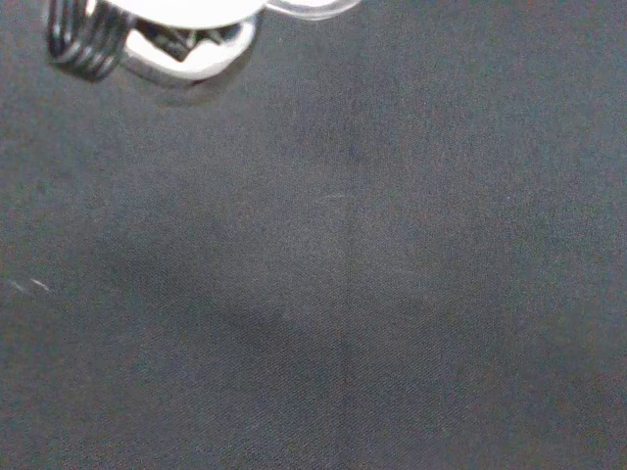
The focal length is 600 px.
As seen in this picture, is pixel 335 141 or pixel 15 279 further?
pixel 335 141

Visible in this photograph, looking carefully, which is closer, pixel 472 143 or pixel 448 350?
pixel 448 350

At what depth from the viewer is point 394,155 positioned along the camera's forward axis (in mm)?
242

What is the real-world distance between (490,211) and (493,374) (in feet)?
0.217

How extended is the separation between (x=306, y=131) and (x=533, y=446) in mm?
141

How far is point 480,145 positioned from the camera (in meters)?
0.256

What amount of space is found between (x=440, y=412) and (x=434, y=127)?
0.384ft

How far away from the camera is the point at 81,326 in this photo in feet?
0.611

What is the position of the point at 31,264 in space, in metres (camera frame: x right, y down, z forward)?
(-0.089, 0.009, 0.190)

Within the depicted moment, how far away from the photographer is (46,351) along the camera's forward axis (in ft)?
0.594

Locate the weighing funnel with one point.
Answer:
(309, 9)

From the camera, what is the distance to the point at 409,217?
23.2cm

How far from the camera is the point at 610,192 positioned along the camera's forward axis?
0.866 feet

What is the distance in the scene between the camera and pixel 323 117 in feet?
0.789

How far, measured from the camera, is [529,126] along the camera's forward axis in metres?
0.267

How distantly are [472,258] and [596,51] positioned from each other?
0.144 metres

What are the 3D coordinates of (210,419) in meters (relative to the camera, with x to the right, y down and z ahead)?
(-0.033, 0.057, 0.185)

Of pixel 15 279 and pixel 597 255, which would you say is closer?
pixel 15 279
